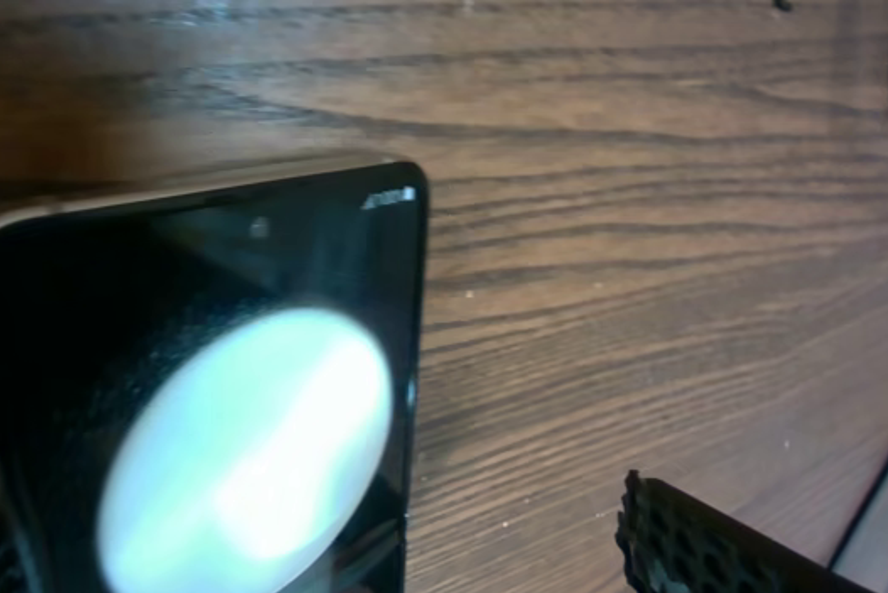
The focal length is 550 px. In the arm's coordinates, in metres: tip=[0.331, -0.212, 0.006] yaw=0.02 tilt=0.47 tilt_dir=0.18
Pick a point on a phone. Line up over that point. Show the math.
Phone: at (181, 320)
Spot straight below the gripper: (315, 430)
Offset right in the image: about -0.024 m
Offset up in the image: about 0.034 m
Image right, in the arm's axes = (cos(yaw), sin(yaw)) = (cos(0.02), sin(0.02)) = (1.000, 0.020)
Image up, in the arm's axes = (-sin(yaw), cos(yaw)) = (-0.020, 1.000)
Move = offset right * image right + offset up * image up = -0.024 * (1.000, 0.020) + 0.034 * (-0.020, 1.000) = (-0.025, 0.034) m
Goal = tip + move = (0.331, -0.212) + (-0.025, 0.034) = (0.306, -0.178) m
Length of the move = sqrt((-0.025)^2 + 0.034^2) = 0.042 m
Lined up already (within 0.02 m)? 0.042 >= 0.02, so no
